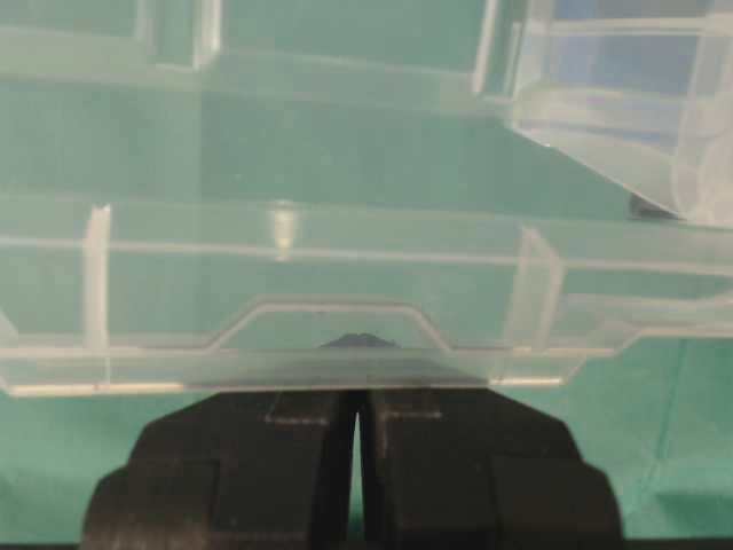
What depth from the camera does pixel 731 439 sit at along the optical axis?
0.383m

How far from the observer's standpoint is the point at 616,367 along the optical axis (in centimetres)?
36.7

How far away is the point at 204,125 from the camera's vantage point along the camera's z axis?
30.4cm

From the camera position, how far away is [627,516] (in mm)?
393

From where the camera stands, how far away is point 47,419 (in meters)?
0.355

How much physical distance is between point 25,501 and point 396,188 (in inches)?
9.37

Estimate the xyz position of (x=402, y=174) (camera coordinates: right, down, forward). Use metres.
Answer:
(0.017, -0.047, 0.317)

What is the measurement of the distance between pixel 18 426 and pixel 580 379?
0.272 meters

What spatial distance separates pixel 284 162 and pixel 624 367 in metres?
0.194

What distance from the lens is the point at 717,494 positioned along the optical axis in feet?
1.287

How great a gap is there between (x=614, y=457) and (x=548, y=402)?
4.9 cm

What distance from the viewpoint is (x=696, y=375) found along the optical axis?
371mm

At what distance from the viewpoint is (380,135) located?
0.311 meters

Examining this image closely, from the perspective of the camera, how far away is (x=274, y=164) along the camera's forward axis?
31.1cm

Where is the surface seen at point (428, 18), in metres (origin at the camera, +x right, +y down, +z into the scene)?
(0.027, -0.107, 0.297)

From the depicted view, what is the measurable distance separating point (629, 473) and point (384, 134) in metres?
0.219

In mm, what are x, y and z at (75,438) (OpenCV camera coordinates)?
(-138, 73, 358)
